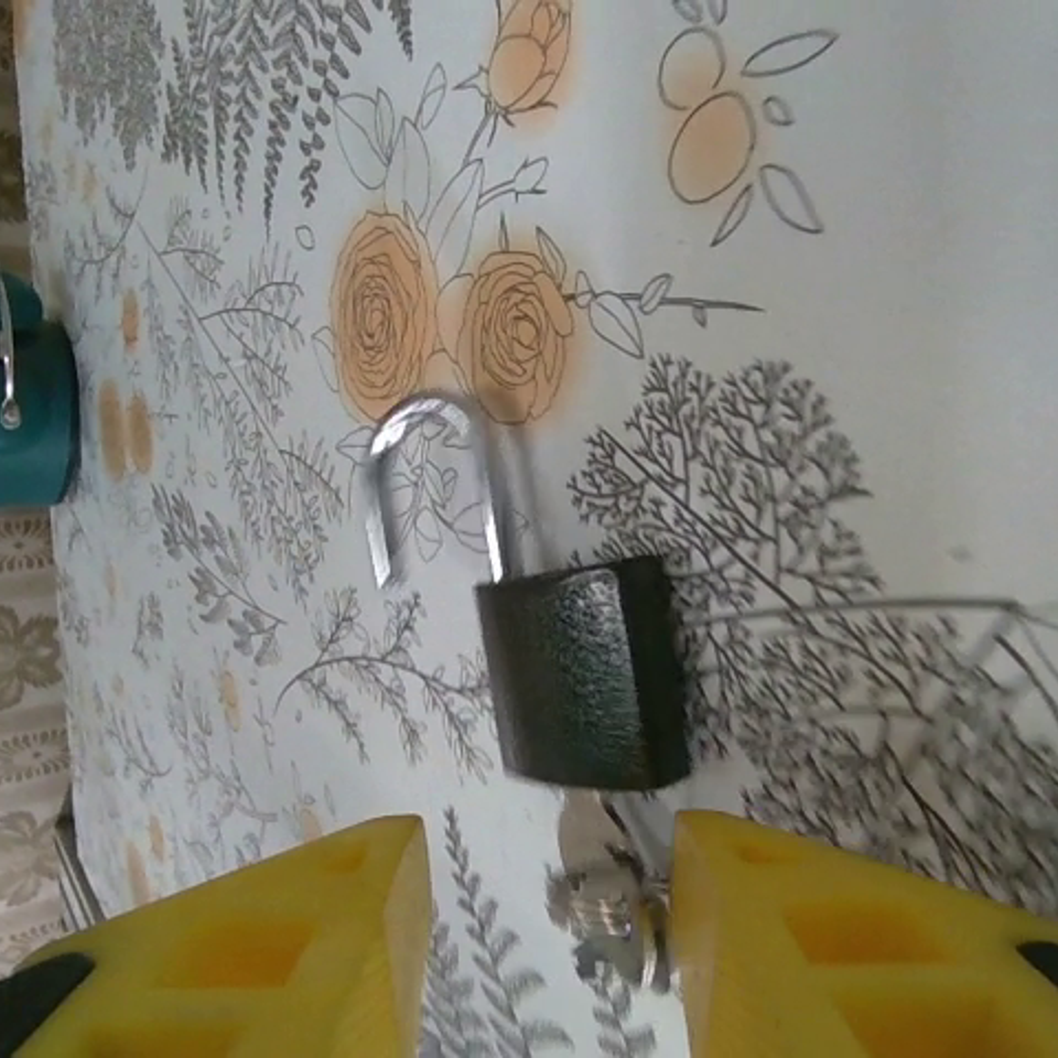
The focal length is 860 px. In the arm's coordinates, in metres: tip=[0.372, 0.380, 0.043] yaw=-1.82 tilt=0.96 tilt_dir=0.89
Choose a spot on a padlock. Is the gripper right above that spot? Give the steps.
Padlock: at (580, 640)
Going straight down, the gripper lands at: (668, 811)
Gap right in the picture: about -0.011 m
Gap up in the picture: about 0.021 m
Picture right, in the arm's axes = (cos(yaw), sin(yaw)) = (cos(-1.82), sin(-1.82)) = (-0.247, -0.969)
Picture up, in the arm's axes = (-sin(yaw), cos(yaw)) = (0.969, -0.247)
Move = gap right * picture right + gap up * picture up = -0.011 * (-0.247, -0.969) + 0.021 * (0.969, -0.247) = (0.023, 0.005) m
Target = tip + move = (0.372, 0.380) + (0.023, 0.005) = (0.395, 0.385) m
Distance to move = sqrt(0.023^2 + 0.005^2) = 0.024 m
Lined up (within 0.02 m)? 0.024 >= 0.02, so no
